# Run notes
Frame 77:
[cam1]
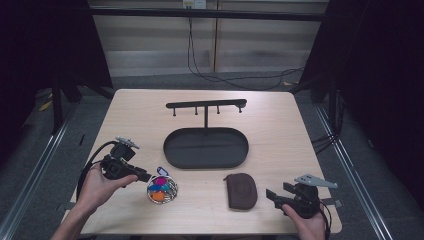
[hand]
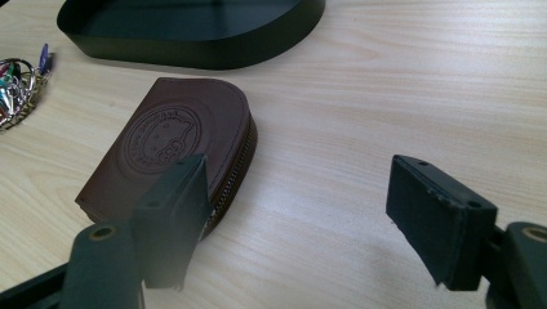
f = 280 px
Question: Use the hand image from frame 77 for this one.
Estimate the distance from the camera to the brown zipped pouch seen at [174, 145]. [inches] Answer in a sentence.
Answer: The camera sees the brown zipped pouch seen at [174, 145] at a depth of 6.4 in.

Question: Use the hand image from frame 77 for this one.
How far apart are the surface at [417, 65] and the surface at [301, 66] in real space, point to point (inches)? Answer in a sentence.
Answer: The distance of the surface at [417, 65] from the surface at [301, 66] is about 3.2 in.

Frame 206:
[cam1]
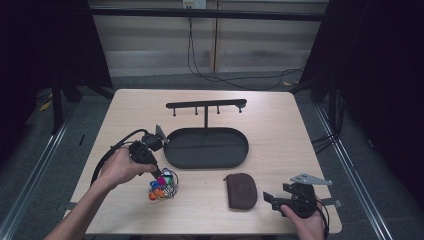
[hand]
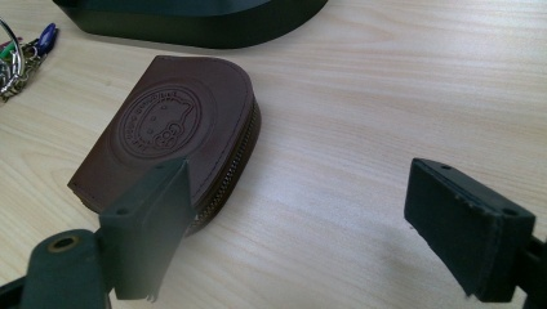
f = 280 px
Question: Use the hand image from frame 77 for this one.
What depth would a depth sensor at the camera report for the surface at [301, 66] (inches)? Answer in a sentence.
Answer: The camera is separated from the surface at [301, 66] by 8.4 in.

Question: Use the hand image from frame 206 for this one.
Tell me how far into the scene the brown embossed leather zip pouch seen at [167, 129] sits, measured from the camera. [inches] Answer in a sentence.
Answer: The distance between the lens and the brown embossed leather zip pouch seen at [167, 129] is 6.0 in.

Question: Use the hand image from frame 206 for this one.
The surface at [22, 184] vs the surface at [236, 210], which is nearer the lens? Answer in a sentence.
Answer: Comparing the surface at [22, 184] and the surface at [236, 210], the smaller distance from the camera belongs to the surface at [236, 210].

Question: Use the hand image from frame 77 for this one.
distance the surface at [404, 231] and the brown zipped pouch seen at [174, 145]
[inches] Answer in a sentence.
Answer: Between the surface at [404, 231] and the brown zipped pouch seen at [174, 145], the distance is 5.0 in.

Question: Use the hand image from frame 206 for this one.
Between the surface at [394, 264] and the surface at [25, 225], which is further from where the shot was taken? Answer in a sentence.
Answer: Looking at the surface at [25, 225] and the surface at [394, 264], the one further back is the surface at [25, 225].

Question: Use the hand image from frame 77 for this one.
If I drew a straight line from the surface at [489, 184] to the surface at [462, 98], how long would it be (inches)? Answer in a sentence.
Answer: The 3D distance between the surface at [489, 184] and the surface at [462, 98] comes to 2.2 in.

